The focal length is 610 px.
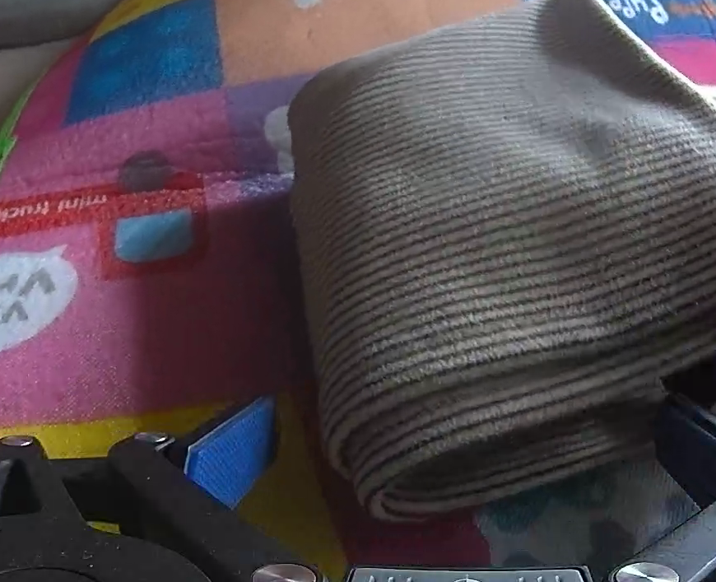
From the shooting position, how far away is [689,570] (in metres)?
0.060

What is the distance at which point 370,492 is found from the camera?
137mm

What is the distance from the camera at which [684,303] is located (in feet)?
0.474

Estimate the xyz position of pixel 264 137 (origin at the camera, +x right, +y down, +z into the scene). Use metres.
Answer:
(-0.050, -0.079, 0.314)

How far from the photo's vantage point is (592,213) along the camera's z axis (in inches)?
6.23

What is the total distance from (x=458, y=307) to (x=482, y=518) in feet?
0.215

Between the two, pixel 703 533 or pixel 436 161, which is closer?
pixel 703 533

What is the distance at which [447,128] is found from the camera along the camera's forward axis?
0.624 feet

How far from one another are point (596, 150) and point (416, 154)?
5.5cm

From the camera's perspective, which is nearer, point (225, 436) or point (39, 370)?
point (225, 436)

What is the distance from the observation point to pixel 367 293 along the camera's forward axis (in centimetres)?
15.9

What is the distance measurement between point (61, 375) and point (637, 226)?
193mm

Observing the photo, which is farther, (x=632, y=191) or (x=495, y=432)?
(x=632, y=191)

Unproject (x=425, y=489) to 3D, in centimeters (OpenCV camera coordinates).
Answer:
(1.6, 5.1, 15.1)

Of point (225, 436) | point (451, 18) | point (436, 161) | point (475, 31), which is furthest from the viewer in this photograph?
point (451, 18)

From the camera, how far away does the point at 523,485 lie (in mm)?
152

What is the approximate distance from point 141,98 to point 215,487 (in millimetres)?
270

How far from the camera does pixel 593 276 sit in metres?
0.148

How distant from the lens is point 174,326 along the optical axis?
8.71 inches

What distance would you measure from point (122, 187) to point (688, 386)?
0.263 metres

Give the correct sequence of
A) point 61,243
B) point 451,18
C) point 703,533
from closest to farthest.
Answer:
point 703,533 < point 61,243 < point 451,18

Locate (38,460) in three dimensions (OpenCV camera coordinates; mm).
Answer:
(-56, 29, 93)

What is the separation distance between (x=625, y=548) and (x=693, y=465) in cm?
5.7
